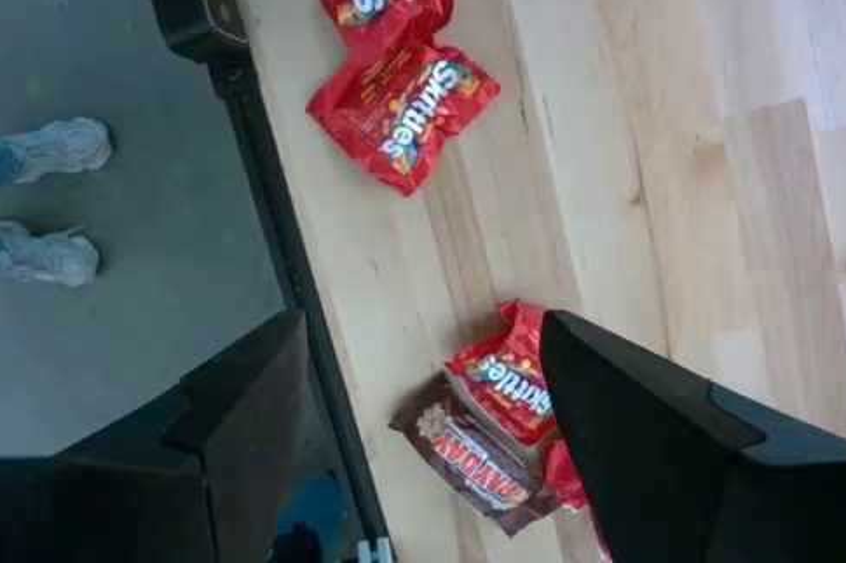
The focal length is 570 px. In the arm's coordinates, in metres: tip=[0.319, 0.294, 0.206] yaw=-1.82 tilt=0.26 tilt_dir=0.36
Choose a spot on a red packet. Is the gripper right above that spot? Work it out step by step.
Red packet: pixel (517, 384)
Where the gripper would land: (463, 226)
Error right in the picture ~ 0.030 m
Error up in the picture ~ -0.082 m
Picture right, in the arm's axes = (cos(yaw), sin(yaw)) = (cos(-1.82), sin(-1.82)) = (-0.247, -0.969)
Picture up, in the arm's axes = (-sin(yaw), cos(yaw)) = (0.969, -0.247)
Move = error right * picture right + error up * picture up = 0.030 * (-0.247, -0.969) + (-0.082) * (0.969, -0.247) = (-0.087, -0.009) m
Goal = tip + move = (0.319, 0.294) + (-0.087, -0.009) = (0.232, 0.285) m
Distance to move = sqrt((-0.087)**2 + (-0.009)**2) = 0.087 m
Lined up (within 0.02 m)? 0.087 >= 0.02, so no
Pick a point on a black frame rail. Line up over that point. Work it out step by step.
Black frame rail: pixel (274, 234)
Where the gripper would land: (463, 226)
Error right in the picture ~ -0.106 m
Error up in the picture ~ -0.006 m
Picture right, in the arm's axes = (cos(yaw), sin(yaw)) = (cos(-1.82), sin(-1.82)) = (-0.247, -0.969)
Picture up, in the arm's axes = (-sin(yaw), cos(yaw)) = (0.969, -0.247)
Move = error right * picture right + error up * picture up = -0.106 * (-0.247, -0.969) + (-0.006) * (0.969, -0.247) = (0.020, 0.104) m
Goal = tip + move = (0.319, 0.294) + (0.020, 0.104) = (0.339, 0.398) m
Distance to move = sqrt(0.020**2 + 0.104**2) = 0.106 m
Lined up to begin with (within 0.02 m)? 0.106 >= 0.02, so no
